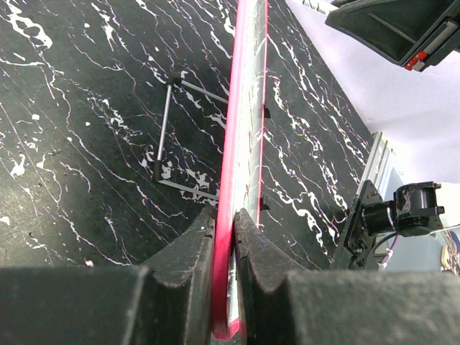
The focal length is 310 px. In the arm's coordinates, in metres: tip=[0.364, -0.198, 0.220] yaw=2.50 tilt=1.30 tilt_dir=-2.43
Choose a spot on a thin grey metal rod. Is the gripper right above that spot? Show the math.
Thin grey metal rod: pixel (184, 83)
Where the gripper would land: (92, 249)
Gap right in the picture ~ 0.087 m
Gap up in the picture ~ 0.231 m
Picture right, in the arm's axes = (cos(yaw), sin(yaw)) = (cos(2.50), sin(2.50)) = (-0.801, 0.598)
Picture up, in the arm's axes = (-sin(yaw), cos(yaw)) = (-0.598, -0.801)
Move = gap right * picture right + gap up * picture up = 0.087 * (-0.801, 0.598) + 0.231 * (-0.598, -0.801) = (-0.208, -0.133) m
Target = tip + move = (0.364, -0.198) + (-0.208, -0.133) = (0.156, -0.331) m
Length of the move = sqrt((-0.208)**2 + (-0.133)**2) = 0.247 m
Lined up (within 0.02 m)? 0.247 >= 0.02, so no
